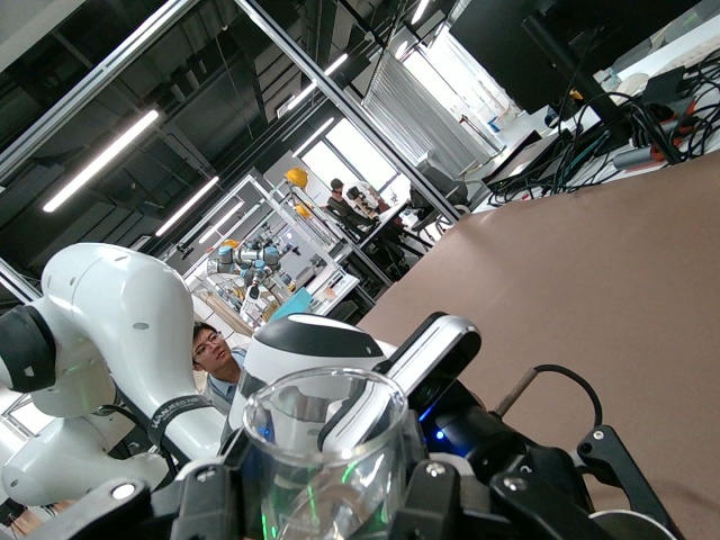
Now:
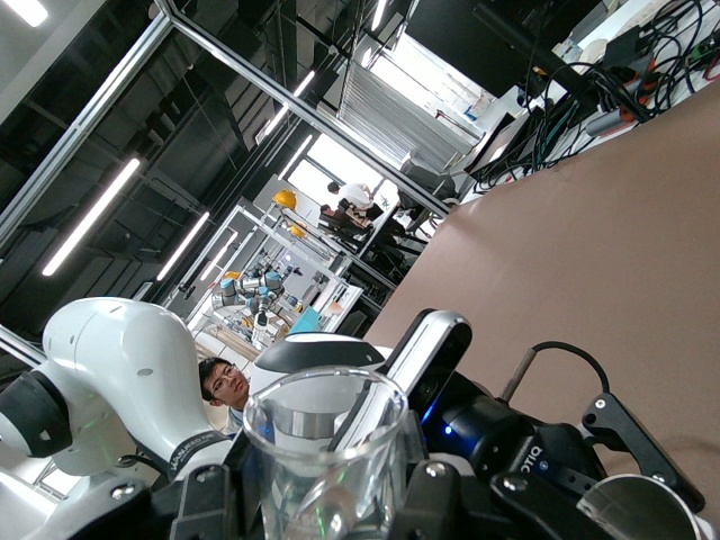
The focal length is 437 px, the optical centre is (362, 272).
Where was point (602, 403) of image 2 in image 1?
[600, 434]
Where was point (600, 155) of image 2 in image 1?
[623, 189]
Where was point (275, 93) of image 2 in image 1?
[306, 69]
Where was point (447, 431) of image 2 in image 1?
[438, 436]
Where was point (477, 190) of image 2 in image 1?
[492, 202]
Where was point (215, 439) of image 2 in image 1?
[199, 404]
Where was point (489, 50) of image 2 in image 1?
[531, 64]
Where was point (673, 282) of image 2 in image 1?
[680, 328]
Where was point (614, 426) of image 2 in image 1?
[609, 459]
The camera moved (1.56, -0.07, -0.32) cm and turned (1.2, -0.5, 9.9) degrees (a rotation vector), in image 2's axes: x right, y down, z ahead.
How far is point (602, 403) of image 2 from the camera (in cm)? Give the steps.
Same point in image 1: (600, 434)
Lens distortion: small
Without the rotation = (600, 434) rotated by (-1.2, 0.5, -9.9) degrees = (632, 401)
Parallax in x = 632 − 602 = 30 px
Pixels from centre = 632 − 362 = 270 px
Depth = (focal length × move right − pixels from centre × move ahead) ÷ parallax = (437 × 1.56 − 270 × (-0.32)) ÷ 30 = (681.72 − (-86.4)) ÷ 30 = 768.12 ÷ 30 = 25.6 cm
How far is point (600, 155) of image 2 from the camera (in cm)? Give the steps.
Same point in image 1: (623, 189)
Lens distortion: small
Without the rotation = (623, 189) rotated by (-1.2, 0.5, -9.9) degrees = (609, 154)
Parallax in x = 609 − 600 = 9 px, too small to triangulate
Estimated depth ≈ 71.5 cm
